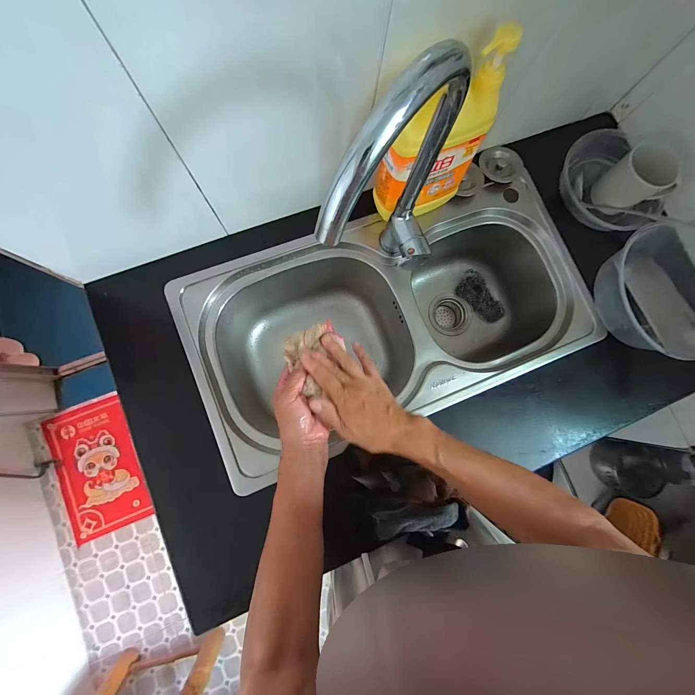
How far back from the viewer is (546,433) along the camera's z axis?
0.529 metres

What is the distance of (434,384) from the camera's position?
52.1 cm

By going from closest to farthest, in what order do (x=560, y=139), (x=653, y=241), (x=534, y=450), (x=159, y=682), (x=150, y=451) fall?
1. (x=150, y=451)
2. (x=534, y=450)
3. (x=653, y=241)
4. (x=560, y=139)
5. (x=159, y=682)

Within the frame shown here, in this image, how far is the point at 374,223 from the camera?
544 millimetres

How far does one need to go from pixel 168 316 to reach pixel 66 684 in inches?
51.88

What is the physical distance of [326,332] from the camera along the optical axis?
1.358 feet

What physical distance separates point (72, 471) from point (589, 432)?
1.632 metres

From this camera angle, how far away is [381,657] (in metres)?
0.310

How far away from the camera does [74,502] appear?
1108 mm

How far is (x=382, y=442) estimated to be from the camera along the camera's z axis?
14.12 inches

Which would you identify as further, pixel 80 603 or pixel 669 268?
pixel 80 603

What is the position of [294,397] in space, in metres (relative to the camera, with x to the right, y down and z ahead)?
(-0.068, 0.064, 0.379)

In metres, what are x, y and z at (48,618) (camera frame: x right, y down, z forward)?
(-0.956, 0.866, 0.954)

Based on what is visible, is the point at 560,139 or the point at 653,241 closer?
the point at 653,241

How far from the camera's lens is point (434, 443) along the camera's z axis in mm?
352

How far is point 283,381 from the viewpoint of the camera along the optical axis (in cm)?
41.3

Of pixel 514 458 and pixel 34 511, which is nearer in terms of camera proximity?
pixel 514 458

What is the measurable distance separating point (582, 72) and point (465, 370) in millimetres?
537

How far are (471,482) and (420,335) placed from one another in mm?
275

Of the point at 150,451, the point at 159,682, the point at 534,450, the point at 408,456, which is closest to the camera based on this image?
the point at 408,456

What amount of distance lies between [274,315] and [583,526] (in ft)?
2.082

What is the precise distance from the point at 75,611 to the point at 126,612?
15.9 centimetres

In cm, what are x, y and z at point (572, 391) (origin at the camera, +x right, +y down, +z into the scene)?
(40.2, 7.8, 53.4)
